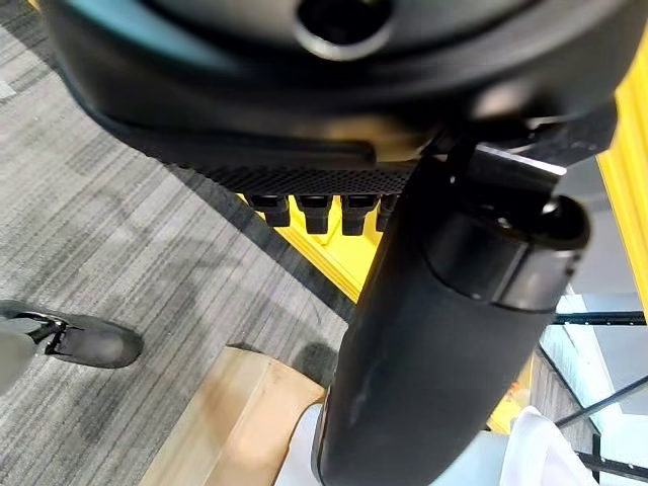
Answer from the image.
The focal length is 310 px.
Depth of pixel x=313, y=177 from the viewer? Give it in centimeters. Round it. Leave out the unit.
8
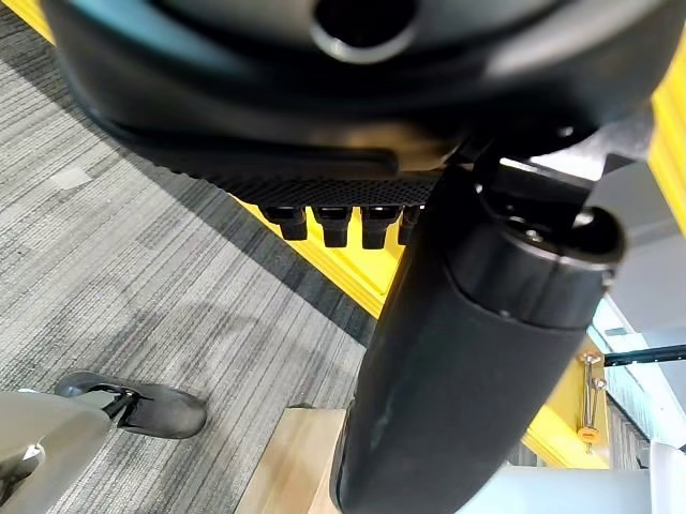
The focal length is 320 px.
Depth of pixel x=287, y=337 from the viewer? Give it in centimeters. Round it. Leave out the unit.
66
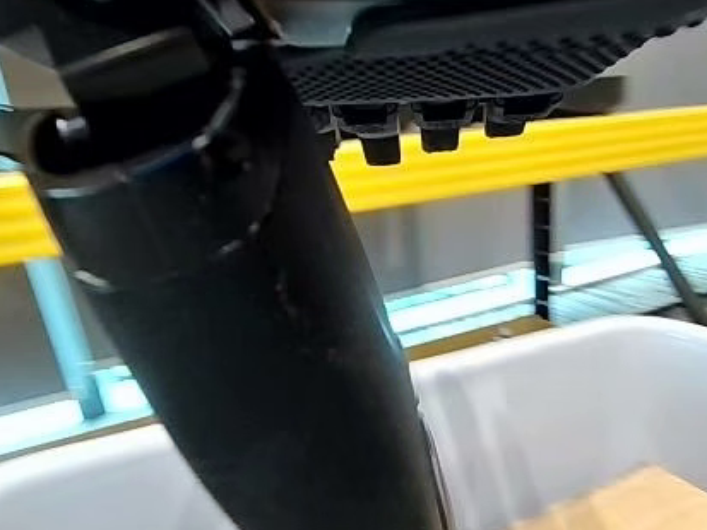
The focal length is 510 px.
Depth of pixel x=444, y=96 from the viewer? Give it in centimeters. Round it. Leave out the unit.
8
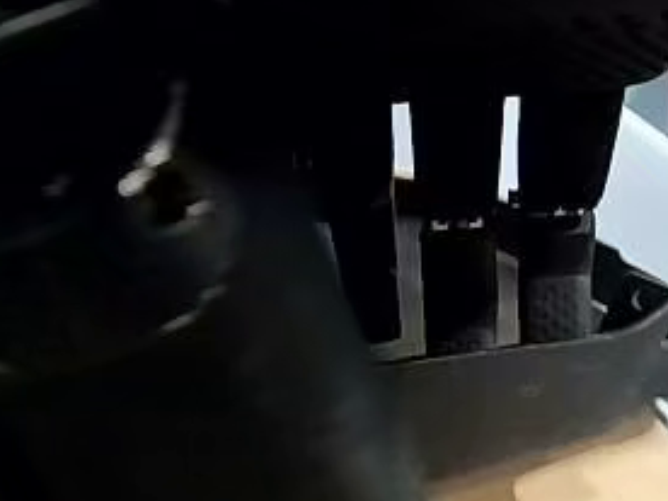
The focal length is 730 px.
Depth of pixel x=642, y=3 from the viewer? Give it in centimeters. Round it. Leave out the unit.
6
